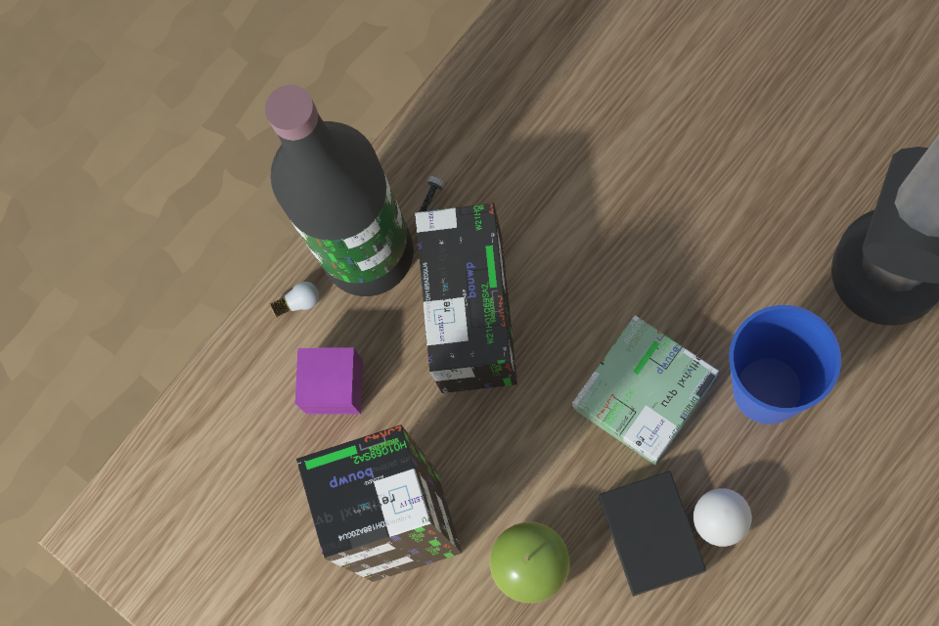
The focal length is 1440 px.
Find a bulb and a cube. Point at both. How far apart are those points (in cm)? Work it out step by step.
Bulb: at (296, 299), depth ≈ 115.1 cm
Cube: at (329, 380), depth ≈ 110.6 cm
Gap in the image plane ≈ 7.0 cm
Depth gap = 115.1 - 110.6 = 4.5 cm
Distance = sqrt(gap in the image plane^2 + depth gap^2) = sqrt(7.0^2 + 4.5^2) = 8.3 cm
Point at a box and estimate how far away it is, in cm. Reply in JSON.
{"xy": [379, 505], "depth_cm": 91.8}
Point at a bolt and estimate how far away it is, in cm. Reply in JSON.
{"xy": [431, 192], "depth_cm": 117.4}
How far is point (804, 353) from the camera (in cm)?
107.5
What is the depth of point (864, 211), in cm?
114.6
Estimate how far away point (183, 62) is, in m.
2.149
